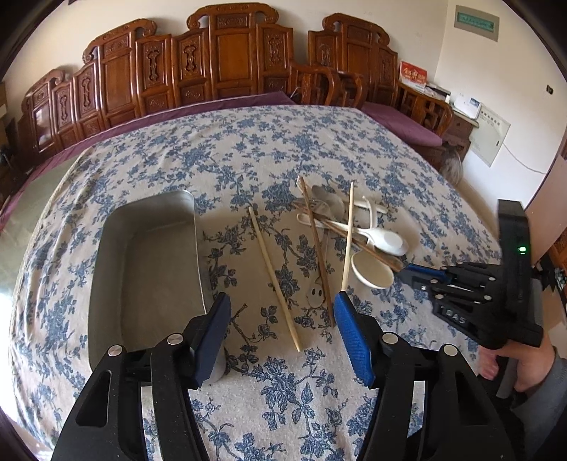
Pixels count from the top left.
Find the distance between pixel (317,240) and pixel (415,114). Give it in centimetres.
143.8cm.

Along the viewing direction, how far away is pixel (274,144)? Give it in centimetres.
42.1cm.

Which has the larger distance to the camera, pixel (317,240) or pixel (334,369)?
Pixel (317,240).

Between pixel (299,213) and pixel (415,114), which is further from where the shot was taken?
Pixel (415,114).

